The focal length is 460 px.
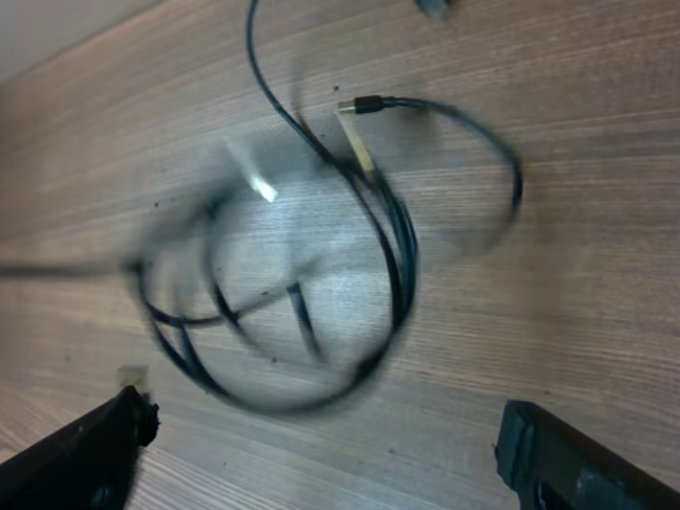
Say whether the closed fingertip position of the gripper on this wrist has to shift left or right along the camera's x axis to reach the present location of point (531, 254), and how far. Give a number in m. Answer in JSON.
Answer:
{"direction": "right", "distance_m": 0.124}

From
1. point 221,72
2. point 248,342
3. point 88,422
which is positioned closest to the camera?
point 88,422

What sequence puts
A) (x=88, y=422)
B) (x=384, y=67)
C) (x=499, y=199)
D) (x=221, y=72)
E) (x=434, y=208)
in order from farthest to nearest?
1. (x=221, y=72)
2. (x=384, y=67)
3. (x=434, y=208)
4. (x=499, y=199)
5. (x=88, y=422)

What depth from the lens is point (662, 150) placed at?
0.26m

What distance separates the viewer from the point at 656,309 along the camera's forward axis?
257mm

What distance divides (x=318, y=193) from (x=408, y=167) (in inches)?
3.27

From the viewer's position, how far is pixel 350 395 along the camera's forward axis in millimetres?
359

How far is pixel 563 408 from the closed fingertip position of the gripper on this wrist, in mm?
237

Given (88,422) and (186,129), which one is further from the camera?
(186,129)

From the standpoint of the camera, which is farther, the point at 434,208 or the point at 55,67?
the point at 55,67

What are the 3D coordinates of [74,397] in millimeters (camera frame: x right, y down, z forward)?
(-345, 185, 582)

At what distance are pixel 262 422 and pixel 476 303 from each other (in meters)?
0.22

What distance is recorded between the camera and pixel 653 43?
0.26 meters

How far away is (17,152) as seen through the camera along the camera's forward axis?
28.04 inches

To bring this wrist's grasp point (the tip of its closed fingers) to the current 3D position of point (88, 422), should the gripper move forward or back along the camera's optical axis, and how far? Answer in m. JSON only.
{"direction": "back", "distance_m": 0.019}

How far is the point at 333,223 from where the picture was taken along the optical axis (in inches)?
14.82

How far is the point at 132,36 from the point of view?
55.1 cm

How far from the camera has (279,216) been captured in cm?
40.7

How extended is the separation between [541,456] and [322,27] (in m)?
0.39

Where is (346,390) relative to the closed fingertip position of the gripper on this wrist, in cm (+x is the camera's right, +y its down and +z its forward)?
(0.8, 7.2, 26.7)

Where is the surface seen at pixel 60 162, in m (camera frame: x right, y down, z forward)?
(-0.397, -0.132, 0.635)

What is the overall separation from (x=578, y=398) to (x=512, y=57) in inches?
8.64

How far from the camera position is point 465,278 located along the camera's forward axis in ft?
1.03

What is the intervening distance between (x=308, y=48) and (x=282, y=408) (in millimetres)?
314

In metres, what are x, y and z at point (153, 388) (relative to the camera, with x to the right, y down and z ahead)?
(-0.203, 0.146, 0.493)

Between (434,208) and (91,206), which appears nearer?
(434,208)

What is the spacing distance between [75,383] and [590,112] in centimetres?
63.0
